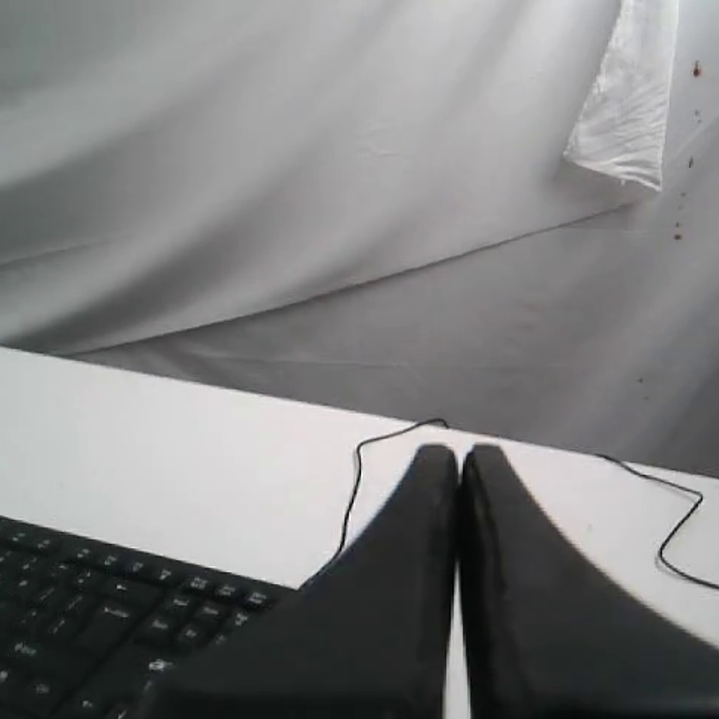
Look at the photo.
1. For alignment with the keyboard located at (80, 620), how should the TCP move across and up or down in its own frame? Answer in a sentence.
Move the gripper 7.9 inches left and 8.5 inches down.
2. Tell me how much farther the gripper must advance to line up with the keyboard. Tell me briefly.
8.9 inches in the pointing direction.
